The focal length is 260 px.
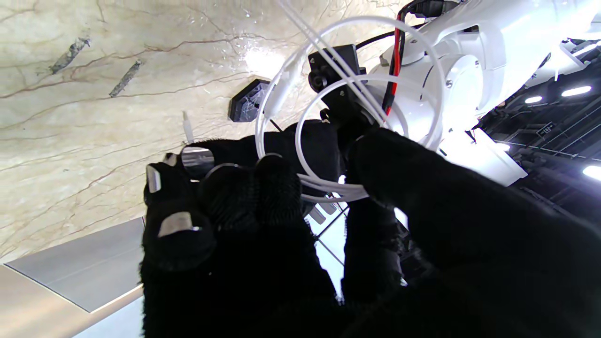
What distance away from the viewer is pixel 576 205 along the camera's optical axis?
3.14 m

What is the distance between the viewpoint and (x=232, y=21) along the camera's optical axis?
295mm

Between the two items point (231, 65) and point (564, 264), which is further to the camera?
point (231, 65)

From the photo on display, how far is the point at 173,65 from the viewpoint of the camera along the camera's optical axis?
0.28m

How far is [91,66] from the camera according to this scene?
22.6cm

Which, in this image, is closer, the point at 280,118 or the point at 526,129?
the point at 280,118

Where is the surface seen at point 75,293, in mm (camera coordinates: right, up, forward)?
(-360, -199, 404)

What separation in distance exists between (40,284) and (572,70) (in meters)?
6.10

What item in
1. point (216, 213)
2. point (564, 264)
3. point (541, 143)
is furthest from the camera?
point (541, 143)

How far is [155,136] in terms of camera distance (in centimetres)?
35.7

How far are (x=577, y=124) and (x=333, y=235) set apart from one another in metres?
4.76

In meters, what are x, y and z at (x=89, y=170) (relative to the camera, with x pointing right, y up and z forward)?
(-0.266, -0.001, 0.321)

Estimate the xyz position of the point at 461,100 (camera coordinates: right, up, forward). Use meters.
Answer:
(0.145, 0.061, 0.229)

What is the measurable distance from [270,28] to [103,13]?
0.20 m

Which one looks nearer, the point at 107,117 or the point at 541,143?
the point at 107,117

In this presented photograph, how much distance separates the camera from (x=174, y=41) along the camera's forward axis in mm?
263

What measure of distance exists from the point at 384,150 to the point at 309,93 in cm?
55.8

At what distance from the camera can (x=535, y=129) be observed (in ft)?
13.66

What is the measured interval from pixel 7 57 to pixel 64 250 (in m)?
0.36

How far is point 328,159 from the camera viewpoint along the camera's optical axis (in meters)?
0.19

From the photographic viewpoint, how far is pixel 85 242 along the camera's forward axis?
441mm

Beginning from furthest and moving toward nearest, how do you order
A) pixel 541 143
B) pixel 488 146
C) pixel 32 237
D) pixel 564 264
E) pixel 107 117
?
pixel 541 143 → pixel 488 146 → pixel 32 237 → pixel 107 117 → pixel 564 264
